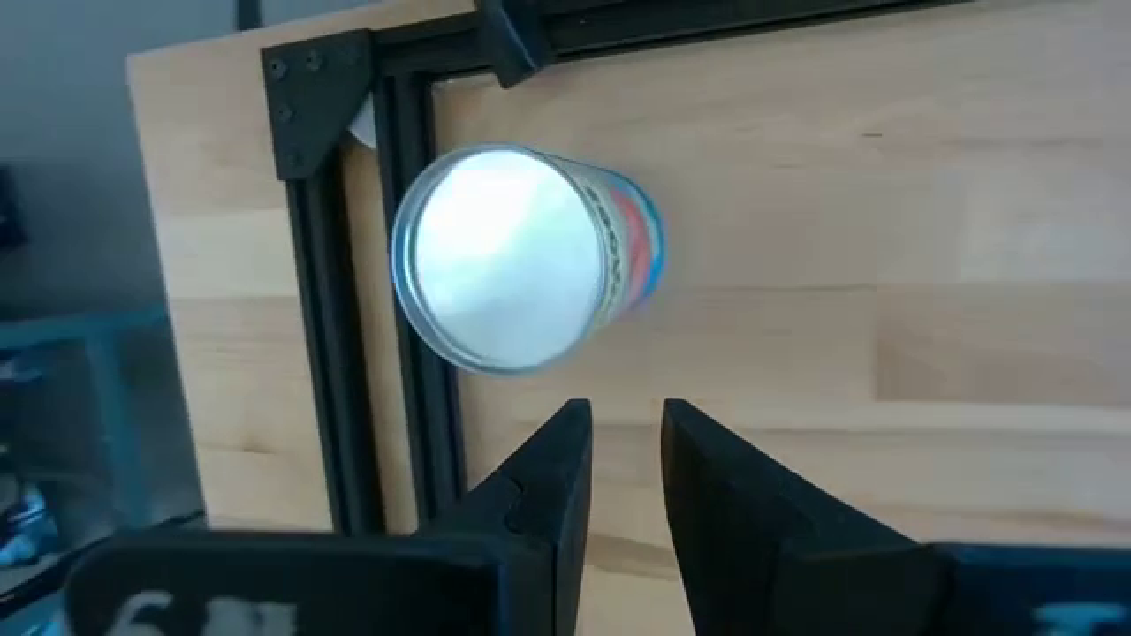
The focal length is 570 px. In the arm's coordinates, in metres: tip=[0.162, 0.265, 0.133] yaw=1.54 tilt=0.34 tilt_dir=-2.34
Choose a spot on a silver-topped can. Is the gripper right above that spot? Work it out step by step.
Silver-topped can: pixel (527, 248)
Where the gripper would land: (680, 327)
Error right in the image ≈ -0.037 m
Error up in the image ≈ 0.034 m
Image right, in the arm's axes = (cos(yaw), sin(yaw)) = (cos(1.54), sin(1.54)) = (0.031, 1.000)
Image up, in the arm's axes = (-sin(yaw), cos(yaw)) = (-1.000, 0.031)
Move = error right × image right + error up × image up = -0.037 × (0.031, 1.000) + 0.034 × (-1.000, 0.031) = (-0.035, -0.036) m
Target = tip + move = (0.162, 0.265) + (-0.035, -0.036) = (0.127, 0.229) m
Distance to move = √((-0.035)² + (-0.036)²) = 0.050 m
Lined up (within 0.02 m)? 0.050 ≥ 0.02, so no
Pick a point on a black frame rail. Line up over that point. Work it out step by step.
Black frame rail: pixel (504, 41)
Where the gripper would land: (680, 327)
Error right in the image ≈ -0.070 m
Error up in the image ≈ 0.117 m
Image right, in the arm's axes = (cos(yaw), sin(yaw)) = (cos(1.54), sin(1.54)) = (0.031, 1.000)
Image up, in the arm's axes = (-sin(yaw), cos(yaw)) = (-1.000, 0.031)
Move = error right × image right + error up × image up = -0.070 × (0.031, 1.000) + 0.117 × (-1.000, 0.031) = (-0.119, -0.066) m
Target = tip + move = (0.162, 0.265) + (-0.119, -0.066) = (0.043, 0.199) m
Distance to move = √((-0.119)² + (-0.066)²) = 0.136 m
Lined up before moving (within 0.02 m)? 0.136 ≥ 0.02, so no
